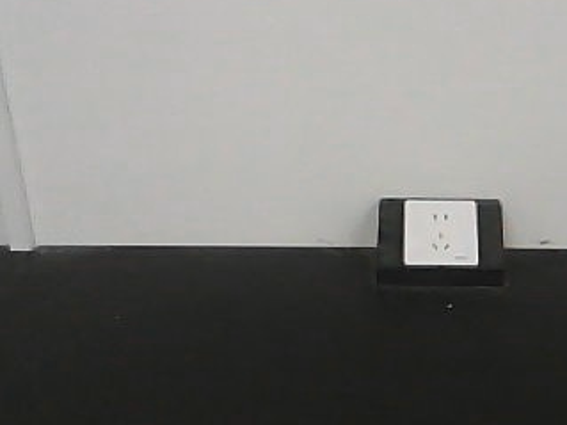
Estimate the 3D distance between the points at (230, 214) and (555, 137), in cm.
40.1
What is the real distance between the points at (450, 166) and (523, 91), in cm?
12.4
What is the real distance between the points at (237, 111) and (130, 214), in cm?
19.6
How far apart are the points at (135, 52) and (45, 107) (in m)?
0.14
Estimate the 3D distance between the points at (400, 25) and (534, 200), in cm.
26.4
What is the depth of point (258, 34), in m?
0.97
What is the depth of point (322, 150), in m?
1.03
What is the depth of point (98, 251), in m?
1.08
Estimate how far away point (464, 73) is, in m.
0.99
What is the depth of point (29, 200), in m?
1.06
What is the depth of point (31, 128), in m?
1.03
